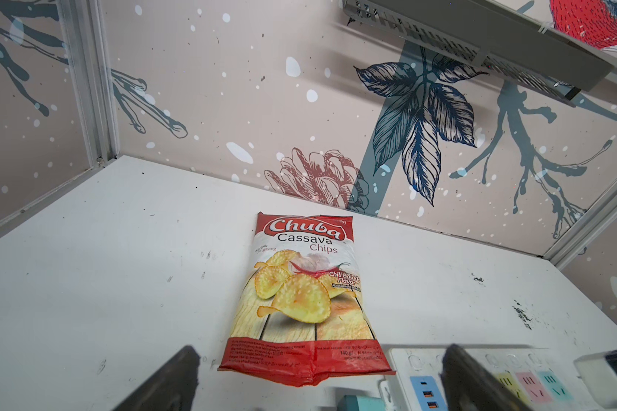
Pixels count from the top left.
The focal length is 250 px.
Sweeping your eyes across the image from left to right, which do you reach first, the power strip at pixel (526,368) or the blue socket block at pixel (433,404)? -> the blue socket block
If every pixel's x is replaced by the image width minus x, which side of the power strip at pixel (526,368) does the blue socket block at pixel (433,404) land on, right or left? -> right
